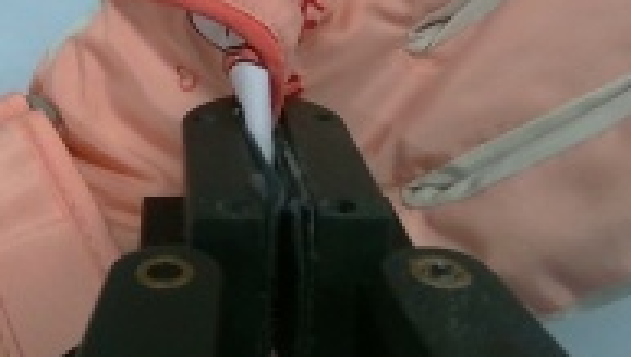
1. What depth does the camera see the spot at pixel x=8, y=1 at?
[A] 30cm
[B] 54cm
[C] 17cm
C
2. What's the camera depth reading for the spot at pixel x=204, y=230?
[A] 4cm
[B] 8cm
B
3. What's the range from the camera to the spot at pixel x=371, y=244?
[A] 4cm
[B] 8cm
B
4. Find the depth of the spot at pixel x=622, y=211.
[A] 10cm
[B] 21cm
A
5. depth from camera for the spot at pixel x=577, y=21
[A] 10cm
[B] 7cm
A
6. When you look at this picture and think about how far things are from the camera, which would you say is nearer, the spot at pixel x=253, y=293 or the spot at pixel x=580, y=18?
[A] the spot at pixel x=580, y=18
[B] the spot at pixel x=253, y=293
B
